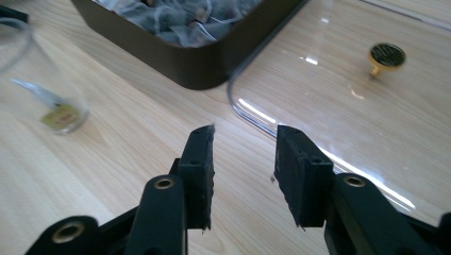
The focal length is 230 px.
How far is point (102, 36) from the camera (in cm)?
30.9
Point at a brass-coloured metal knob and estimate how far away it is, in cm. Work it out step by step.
Location: (386, 56)
Edges: (369, 61), (404, 52)
Apparent size = sqrt((404 - 369)**2 + (61 - 52)**2) = 36 px
Actual size ~ 3.6 cm
Depth = focal length * actual size / apparent size = 230 * 3.6 / 36 = 23.0 cm
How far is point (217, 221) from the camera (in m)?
0.19
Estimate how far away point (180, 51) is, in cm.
20.7
